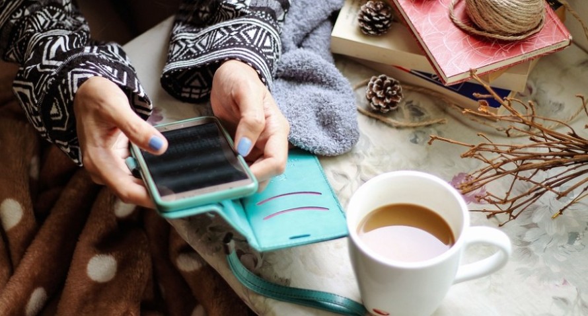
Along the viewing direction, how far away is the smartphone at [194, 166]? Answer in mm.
642
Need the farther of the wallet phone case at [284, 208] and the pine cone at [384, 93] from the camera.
pine cone
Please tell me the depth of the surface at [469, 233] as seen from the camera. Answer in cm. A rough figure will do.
59
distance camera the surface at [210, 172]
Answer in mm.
634
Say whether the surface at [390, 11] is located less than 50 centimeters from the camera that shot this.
no
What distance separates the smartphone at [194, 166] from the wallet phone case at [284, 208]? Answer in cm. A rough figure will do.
8
